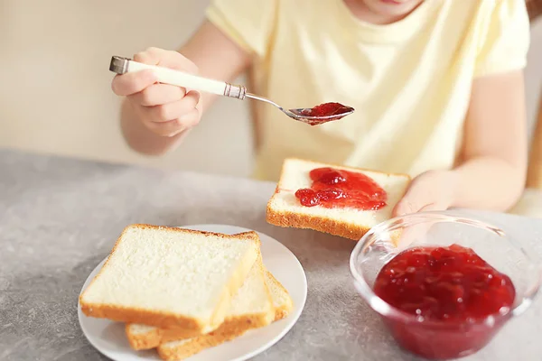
Q: Next: overall length of the spoon. Answer in inches.
A: Approx. 6.5 inches.
Q: For this image, determine the depth of the spoon. Answer in inches.
A: Approx. 23.6 inches.
